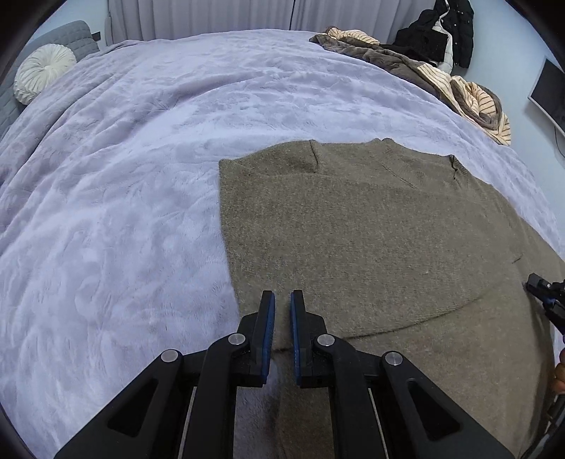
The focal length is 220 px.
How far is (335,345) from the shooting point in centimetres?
7.6

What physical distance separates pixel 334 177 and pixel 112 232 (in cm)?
21.0

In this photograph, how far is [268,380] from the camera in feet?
0.37

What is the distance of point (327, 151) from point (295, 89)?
166 millimetres

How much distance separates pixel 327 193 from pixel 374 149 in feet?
0.35

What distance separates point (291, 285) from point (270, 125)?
187mm

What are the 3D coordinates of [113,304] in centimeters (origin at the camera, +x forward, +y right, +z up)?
(12.0, -12.7, -4.7)

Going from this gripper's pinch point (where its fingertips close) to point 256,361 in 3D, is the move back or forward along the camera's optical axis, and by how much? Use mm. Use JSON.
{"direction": "back", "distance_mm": 59}

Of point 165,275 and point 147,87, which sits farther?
point 147,87

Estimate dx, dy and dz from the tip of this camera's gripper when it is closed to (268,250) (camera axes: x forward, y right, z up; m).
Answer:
(0.021, -0.011, 0.028)

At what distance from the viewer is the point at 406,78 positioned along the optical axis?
422mm

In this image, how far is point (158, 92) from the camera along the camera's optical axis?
0.873 ft

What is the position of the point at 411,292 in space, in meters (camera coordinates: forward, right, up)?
(0.140, 0.095, -0.038)

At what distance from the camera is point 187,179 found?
182 millimetres

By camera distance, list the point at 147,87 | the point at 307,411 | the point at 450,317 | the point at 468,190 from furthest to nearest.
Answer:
the point at 147,87, the point at 468,190, the point at 450,317, the point at 307,411

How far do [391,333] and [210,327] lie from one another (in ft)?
0.39

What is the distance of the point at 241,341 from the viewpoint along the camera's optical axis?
0.254 feet

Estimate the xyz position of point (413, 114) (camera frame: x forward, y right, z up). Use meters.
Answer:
(0.302, 0.239, 0.235)

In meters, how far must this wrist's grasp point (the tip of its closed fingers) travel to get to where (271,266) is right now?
0.03

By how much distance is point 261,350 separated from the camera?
0.08 m

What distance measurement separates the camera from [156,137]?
0.718ft

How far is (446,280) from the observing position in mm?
148

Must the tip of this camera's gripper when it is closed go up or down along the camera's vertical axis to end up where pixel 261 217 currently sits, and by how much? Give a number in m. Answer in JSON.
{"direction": "up", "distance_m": 0.052}

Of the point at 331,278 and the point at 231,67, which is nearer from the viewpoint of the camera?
the point at 331,278

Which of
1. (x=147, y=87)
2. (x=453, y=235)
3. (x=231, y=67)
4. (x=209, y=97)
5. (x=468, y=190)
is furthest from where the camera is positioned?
(x=231, y=67)

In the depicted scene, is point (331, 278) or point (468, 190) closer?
point (331, 278)
